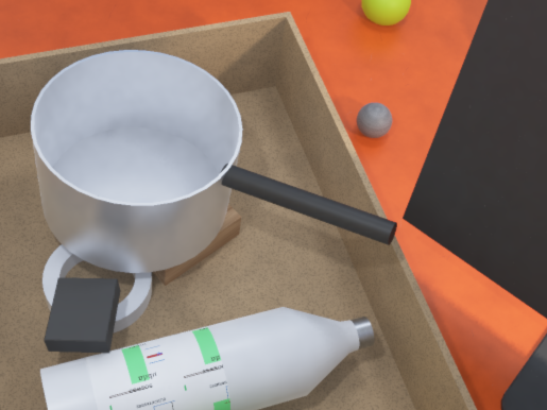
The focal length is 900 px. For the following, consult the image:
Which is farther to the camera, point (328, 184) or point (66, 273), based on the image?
point (328, 184)

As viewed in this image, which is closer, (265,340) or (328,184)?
(265,340)

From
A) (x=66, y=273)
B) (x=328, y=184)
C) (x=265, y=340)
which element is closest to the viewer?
(x=265, y=340)

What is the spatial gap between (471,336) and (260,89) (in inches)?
15.53

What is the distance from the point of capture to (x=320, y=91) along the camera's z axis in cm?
96.6

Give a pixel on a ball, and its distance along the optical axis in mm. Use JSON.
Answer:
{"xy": [374, 120], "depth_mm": 1058}

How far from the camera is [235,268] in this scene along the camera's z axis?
0.967 m

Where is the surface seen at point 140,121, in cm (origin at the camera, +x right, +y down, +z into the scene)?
(-14.7, -9.2, 100.6)

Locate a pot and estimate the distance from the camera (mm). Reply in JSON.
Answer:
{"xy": [152, 156], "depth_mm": 990}

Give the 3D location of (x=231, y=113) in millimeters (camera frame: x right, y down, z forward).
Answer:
(-43, -93, 913)

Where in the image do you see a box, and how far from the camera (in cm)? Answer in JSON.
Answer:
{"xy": [83, 315], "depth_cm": 82.3}

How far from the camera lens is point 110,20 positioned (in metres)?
1.158

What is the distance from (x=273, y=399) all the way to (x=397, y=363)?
0.500 ft

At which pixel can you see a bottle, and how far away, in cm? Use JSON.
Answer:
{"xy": [192, 378], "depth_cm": 80.1}

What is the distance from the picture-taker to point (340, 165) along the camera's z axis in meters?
0.955

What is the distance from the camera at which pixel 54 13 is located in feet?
3.791

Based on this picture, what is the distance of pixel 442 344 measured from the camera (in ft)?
2.652

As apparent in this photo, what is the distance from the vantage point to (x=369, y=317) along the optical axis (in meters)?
0.950

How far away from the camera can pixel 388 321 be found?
917 mm

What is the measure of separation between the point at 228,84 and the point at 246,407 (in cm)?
42.1

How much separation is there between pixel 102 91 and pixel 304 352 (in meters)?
0.353
